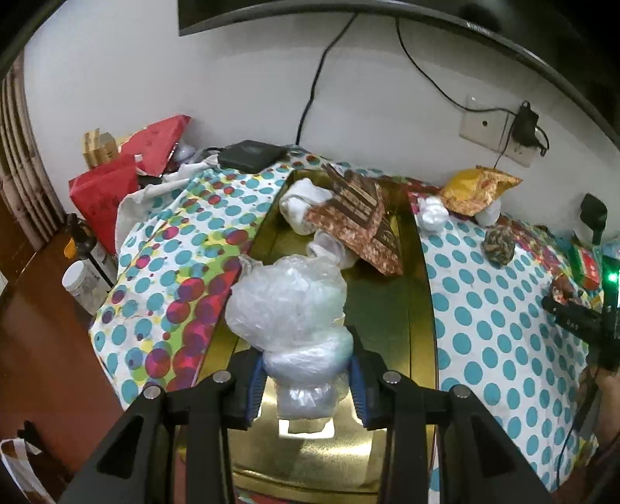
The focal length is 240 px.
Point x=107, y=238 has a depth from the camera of 34.9 cm.
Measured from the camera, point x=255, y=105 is 40.7 cm away.
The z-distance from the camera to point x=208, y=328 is 21.0 cm.
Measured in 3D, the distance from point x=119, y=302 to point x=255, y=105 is 44.2 cm.
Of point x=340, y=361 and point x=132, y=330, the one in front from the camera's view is point x=340, y=361.
